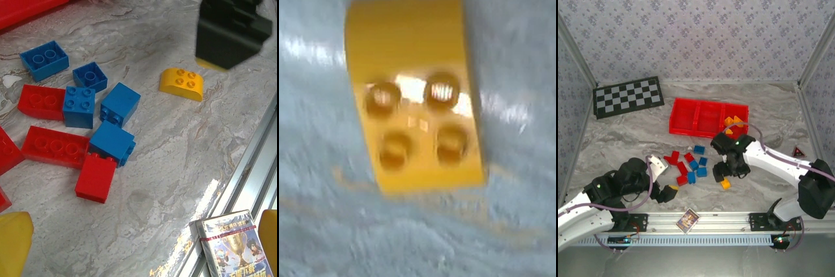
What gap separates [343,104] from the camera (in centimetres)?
16.2

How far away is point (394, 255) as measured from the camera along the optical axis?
19.0 centimetres

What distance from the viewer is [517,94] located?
0.504 feet

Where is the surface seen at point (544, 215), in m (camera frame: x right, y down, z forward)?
(0.044, 0.026, 0.174)

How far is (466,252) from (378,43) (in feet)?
0.291

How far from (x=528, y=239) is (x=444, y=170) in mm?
54

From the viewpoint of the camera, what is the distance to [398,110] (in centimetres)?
13.7

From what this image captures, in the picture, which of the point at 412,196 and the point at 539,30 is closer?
the point at 539,30

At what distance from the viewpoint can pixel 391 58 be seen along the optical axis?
0.133 metres

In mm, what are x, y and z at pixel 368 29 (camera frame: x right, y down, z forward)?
(-13, -29, 135)

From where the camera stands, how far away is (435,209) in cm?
17.8

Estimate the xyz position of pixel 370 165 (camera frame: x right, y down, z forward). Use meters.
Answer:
(-0.015, 0.009, 0.172)

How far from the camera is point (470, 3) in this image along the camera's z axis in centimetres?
14.1

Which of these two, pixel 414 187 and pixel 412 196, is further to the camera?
pixel 412 196

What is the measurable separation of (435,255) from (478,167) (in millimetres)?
56

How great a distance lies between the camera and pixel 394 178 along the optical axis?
150 millimetres

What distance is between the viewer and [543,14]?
14.1cm

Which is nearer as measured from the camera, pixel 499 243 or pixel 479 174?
pixel 479 174

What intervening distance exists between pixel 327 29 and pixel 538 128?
71 mm
